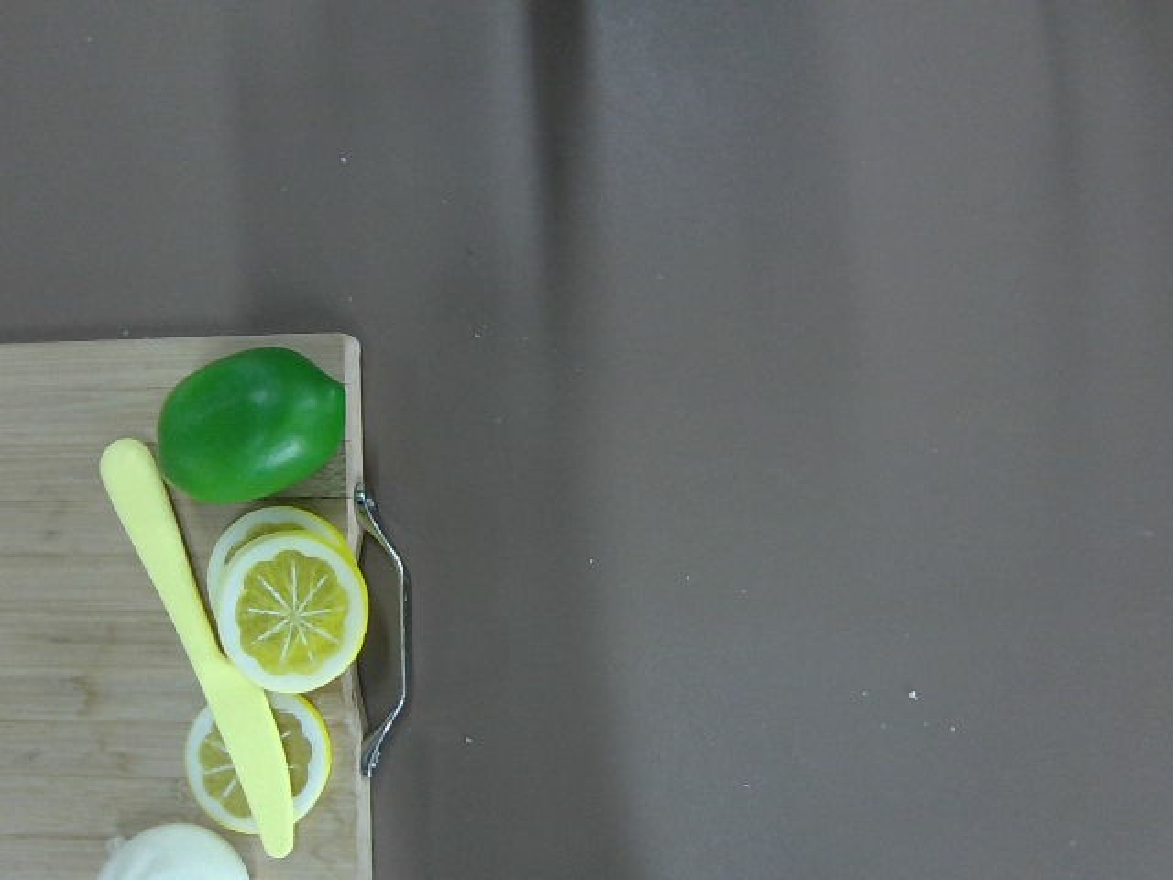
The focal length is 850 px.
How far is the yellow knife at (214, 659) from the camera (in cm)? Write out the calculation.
True size ≈ 16.6 cm
Endpoints: (119, 441), (292, 835)
Size in the image = √((292 - 119)² + (835 - 441)²) = 430 px
Distance from the camera = focal length × true size / size in the image = 850 × 16.6 / 430 = 32.8 cm
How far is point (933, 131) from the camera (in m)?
0.329
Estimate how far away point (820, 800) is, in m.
0.332
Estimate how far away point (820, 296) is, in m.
0.332
